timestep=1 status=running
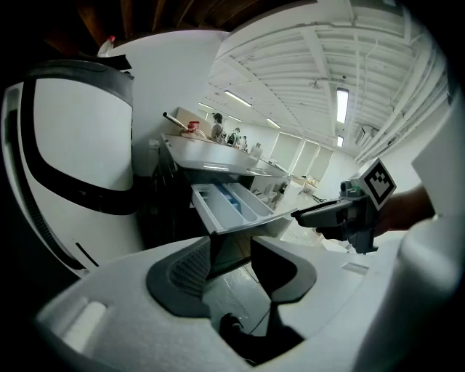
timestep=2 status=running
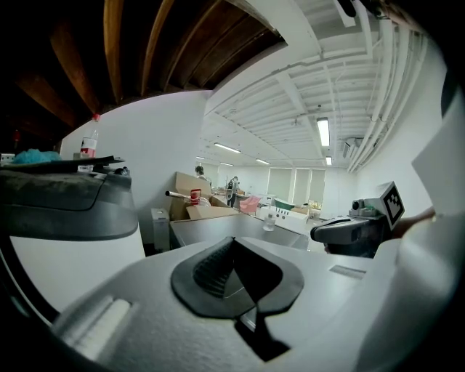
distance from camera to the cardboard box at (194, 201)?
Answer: approx. 3.1ft
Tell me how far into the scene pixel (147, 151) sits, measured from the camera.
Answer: approx. 3.6ft
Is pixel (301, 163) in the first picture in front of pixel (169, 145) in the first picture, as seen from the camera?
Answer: no
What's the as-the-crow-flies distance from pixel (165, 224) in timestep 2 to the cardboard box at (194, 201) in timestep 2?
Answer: approx. 1.2ft
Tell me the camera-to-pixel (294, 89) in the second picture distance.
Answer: approx. 3.8ft
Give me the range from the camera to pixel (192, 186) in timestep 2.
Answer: approx. 4.8ft
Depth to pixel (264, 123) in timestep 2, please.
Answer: approx. 8.2ft
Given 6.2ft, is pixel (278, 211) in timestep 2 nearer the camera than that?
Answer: no
